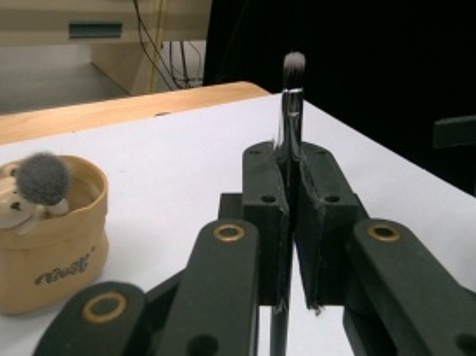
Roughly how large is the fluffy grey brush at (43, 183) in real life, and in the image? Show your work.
True span ~ 2.3 cm
Edge pixels: (43, 152), (43, 203)
Apparent span = 203 - 152 = 51 px
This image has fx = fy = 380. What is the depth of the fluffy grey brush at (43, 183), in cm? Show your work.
Distance = focal length * true span / apparent span = 380 * 2.3 / 51 = 17.1 cm
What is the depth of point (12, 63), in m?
1.898
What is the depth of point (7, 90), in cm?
165.4
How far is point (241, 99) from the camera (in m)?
0.669
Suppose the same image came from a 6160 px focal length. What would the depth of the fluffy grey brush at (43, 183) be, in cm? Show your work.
Distance = focal length * true span / apparent span = 6160 * 2.3 / 51 = 277.8 cm
